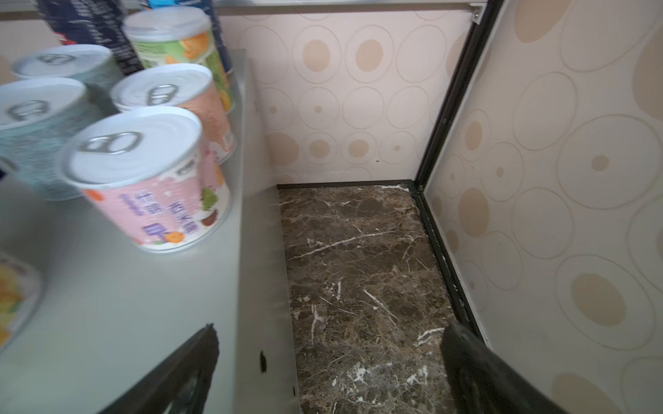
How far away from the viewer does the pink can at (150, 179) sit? 12.3 centimetres.
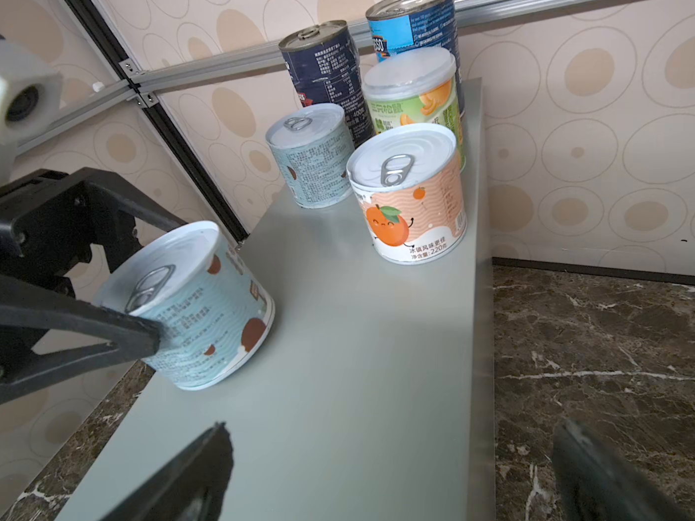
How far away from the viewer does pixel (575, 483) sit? 7.6 centimetres.
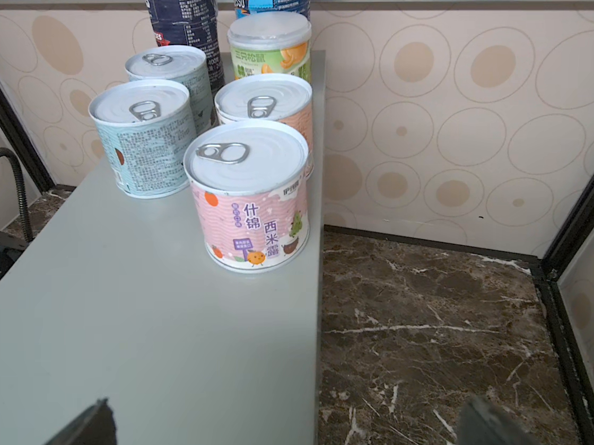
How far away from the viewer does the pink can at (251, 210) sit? 19.6 centimetres.
